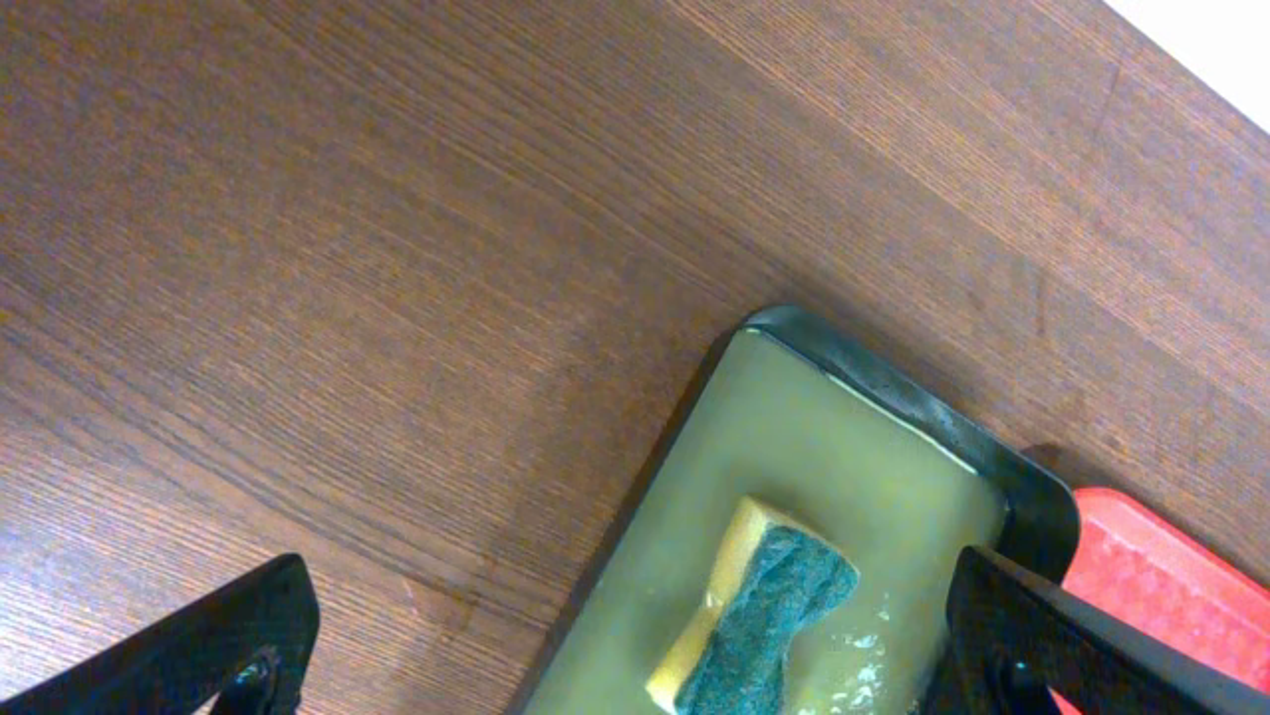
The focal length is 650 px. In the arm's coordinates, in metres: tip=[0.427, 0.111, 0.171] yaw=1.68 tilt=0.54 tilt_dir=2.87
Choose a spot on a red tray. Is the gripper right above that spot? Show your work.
Red tray: pixel (1143, 572)
Where the gripper would land: (538, 456)
Offset right in the image ~ 0.321 m
Offset up in the image ~ -0.067 m
Image right, in the arm's axes = (cos(yaw), sin(yaw)) = (cos(1.68), sin(1.68)) = (-0.109, 0.994)
Image up, in the arm's axes = (-sin(yaw), cos(yaw)) = (-0.994, -0.109)
Move = offset right * image right + offset up * image up = 0.321 * (-0.109, 0.994) + (-0.067) * (-0.994, -0.109) = (0.032, 0.326) m
Goal = tip + move = (0.427, 0.111) + (0.032, 0.326) = (0.459, 0.437) m
Distance to move = sqrt(0.032**2 + 0.326**2) = 0.328 m
Lined up (within 0.02 m)? 0.328 >= 0.02, so no
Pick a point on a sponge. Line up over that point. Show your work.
Sponge: pixel (782, 576)
Where the gripper would land: (538, 456)
Offset right in the image ~ 0.101 m
Offset up in the image ~ -0.050 m
Image right, in the arm's axes = (cos(yaw), sin(yaw)) = (cos(1.68), sin(1.68)) = (-0.109, 0.994)
Image up, in the arm's axes = (-sin(yaw), cos(yaw)) = (-0.994, -0.109)
Move = offset right * image right + offset up * image up = 0.101 * (-0.109, 0.994) + (-0.050) * (-0.994, -0.109) = (0.039, 0.106) m
Goal = tip + move = (0.427, 0.111) + (0.039, 0.106) = (0.466, 0.217) m
Distance to move = sqrt(0.039**2 + 0.106**2) = 0.113 m
Lined up before the move (within 0.02 m)? 0.113 >= 0.02, so no
